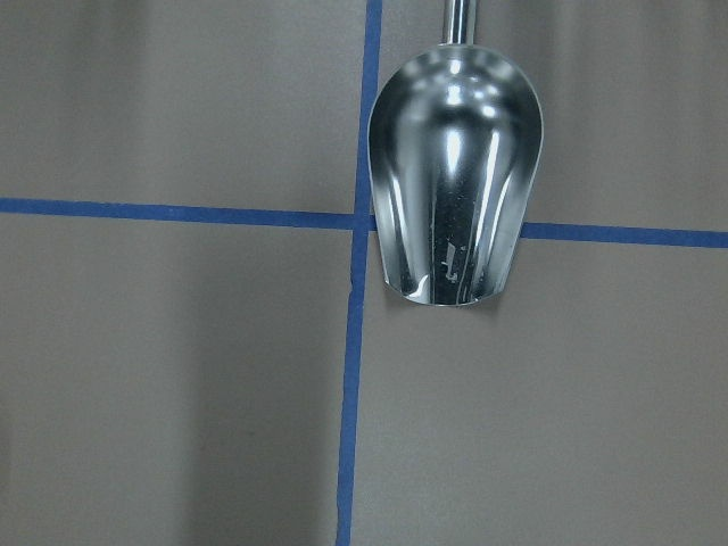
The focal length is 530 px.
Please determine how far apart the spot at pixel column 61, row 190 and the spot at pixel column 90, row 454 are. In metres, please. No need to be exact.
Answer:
0.17
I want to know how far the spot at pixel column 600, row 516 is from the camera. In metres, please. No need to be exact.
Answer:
0.32
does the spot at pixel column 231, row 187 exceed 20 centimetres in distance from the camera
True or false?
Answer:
True
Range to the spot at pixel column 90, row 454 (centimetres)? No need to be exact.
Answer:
34
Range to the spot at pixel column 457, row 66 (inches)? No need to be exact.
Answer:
11
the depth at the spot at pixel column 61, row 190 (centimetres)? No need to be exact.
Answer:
35
